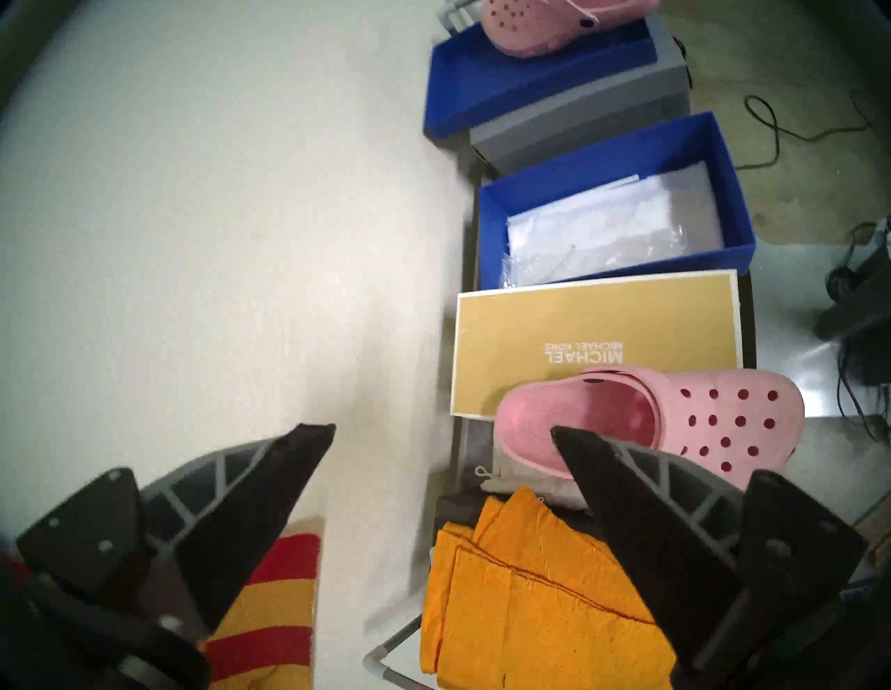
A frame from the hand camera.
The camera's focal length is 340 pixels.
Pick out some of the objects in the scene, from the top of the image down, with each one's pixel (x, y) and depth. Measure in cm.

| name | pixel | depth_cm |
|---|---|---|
| open blue box | [471, 83] | 45.5 |
| gray shoe box | [606, 108] | 36.3 |
| open blue box | [679, 144] | 35.4 |
| white tissue paper | [623, 223] | 41.0 |
| tan Michael Kors box | [505, 340] | 36.8 |
| pink clog | [734, 424] | 21.1 |
| orange folded cloth | [523, 599] | 27.3 |
| red yellow striped cloth | [263, 641] | 25.0 |

